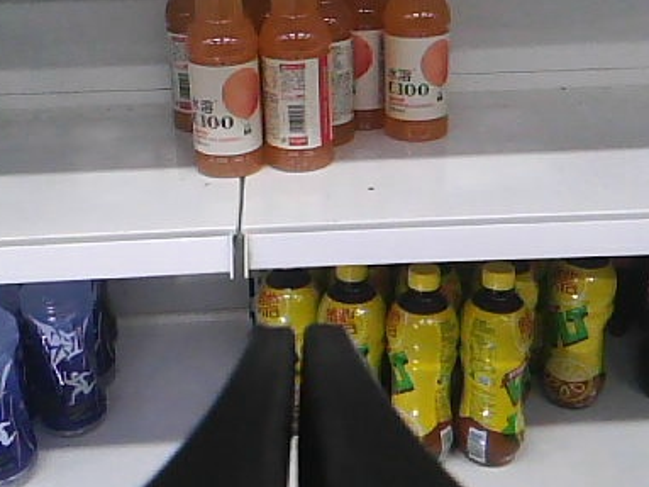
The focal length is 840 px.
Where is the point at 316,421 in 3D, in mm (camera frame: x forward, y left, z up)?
(94, 1, -19)

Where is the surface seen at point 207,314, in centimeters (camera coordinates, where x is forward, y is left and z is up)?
(110.4, 15.4, -9.3)

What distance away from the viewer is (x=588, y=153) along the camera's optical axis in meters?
0.794

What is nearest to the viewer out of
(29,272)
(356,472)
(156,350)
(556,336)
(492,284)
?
(356,472)

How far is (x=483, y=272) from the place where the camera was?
788 millimetres

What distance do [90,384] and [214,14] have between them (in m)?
0.430

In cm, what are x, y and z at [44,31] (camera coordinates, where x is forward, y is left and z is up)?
(91.9, 31.4, 23.8)

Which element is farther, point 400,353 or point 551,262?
point 551,262

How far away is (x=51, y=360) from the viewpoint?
0.862 metres

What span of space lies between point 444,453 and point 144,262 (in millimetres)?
380

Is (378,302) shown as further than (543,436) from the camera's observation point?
No

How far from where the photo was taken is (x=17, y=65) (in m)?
0.931

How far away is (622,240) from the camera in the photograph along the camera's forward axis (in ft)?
2.229

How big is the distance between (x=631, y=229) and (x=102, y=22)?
59.8 centimetres

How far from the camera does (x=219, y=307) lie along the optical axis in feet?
3.627

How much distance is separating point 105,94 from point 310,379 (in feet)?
2.968

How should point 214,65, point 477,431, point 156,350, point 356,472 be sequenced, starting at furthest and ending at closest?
point 156,350, point 477,431, point 214,65, point 356,472

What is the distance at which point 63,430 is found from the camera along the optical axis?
899mm

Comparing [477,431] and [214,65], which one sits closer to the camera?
[214,65]

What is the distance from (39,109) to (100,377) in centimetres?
31.0

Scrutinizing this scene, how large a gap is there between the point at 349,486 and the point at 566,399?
2.930 ft

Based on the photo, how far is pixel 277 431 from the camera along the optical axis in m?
0.089

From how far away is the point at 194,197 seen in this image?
721mm
